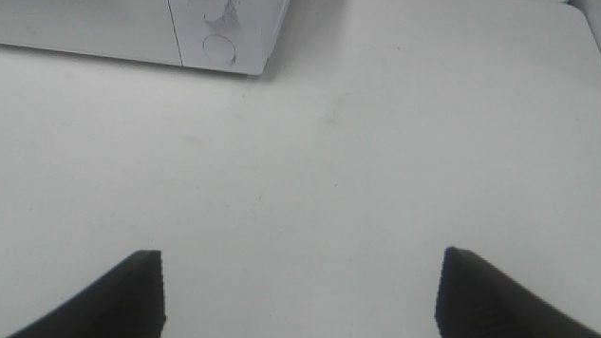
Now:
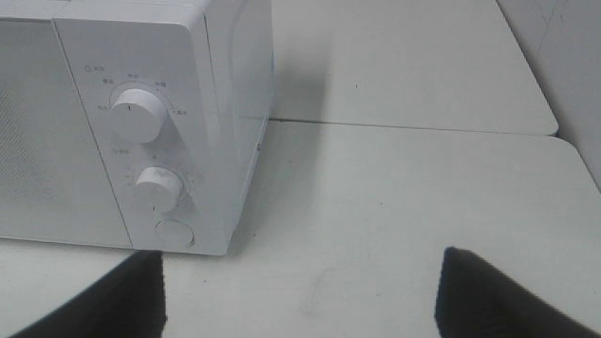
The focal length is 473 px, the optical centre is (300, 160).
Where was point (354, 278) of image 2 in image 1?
[371, 101]
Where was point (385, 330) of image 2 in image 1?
[394, 136]
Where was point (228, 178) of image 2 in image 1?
[267, 2]
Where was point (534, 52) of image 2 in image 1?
out of view
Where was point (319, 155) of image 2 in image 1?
[345, 8]
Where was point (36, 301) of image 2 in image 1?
[102, 100]
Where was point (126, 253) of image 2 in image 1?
[175, 73]
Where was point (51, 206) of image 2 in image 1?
[114, 19]
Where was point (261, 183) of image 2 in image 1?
[291, 28]
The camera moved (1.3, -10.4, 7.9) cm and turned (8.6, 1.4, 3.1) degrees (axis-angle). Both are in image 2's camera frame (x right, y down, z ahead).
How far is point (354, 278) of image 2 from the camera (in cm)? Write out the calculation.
In image 1: (371, 101)
Lens distortion: small
With the camera's turn undone = (371, 101) rotated by (-8.6, -1.4, -3.1) degrees = (357, 169)
Shift in y = 169 - 278 = -109 px
Pixels from centre = 169 - 160 = 9 px
Depth = (focal length * move down - pixels from centre * move ahead) / shift = (473 * (-10.4) - 9 * 7.9) / (-109) = (-4919.2 - 71.1) / (-109) = -4990.3 / (-109) = 45.8 cm
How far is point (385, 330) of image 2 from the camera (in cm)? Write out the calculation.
In image 1: (394, 136)
Lens distortion: small
With the camera's turn undone = (394, 136) rotated by (-8.6, -1.4, -3.1) degrees = (383, 202)
Shift in y = 202 - 330 = -128 px
Pixels from centre = 202 - 160 = 42 px
Depth = (focal length * move down - pixels from centre * move ahead) / shift = (473 * (-10.4) - 42 * 7.9) / (-128) = (-4919.2 - 331.8) / (-128) = -5251 / (-128) = 41.0 cm
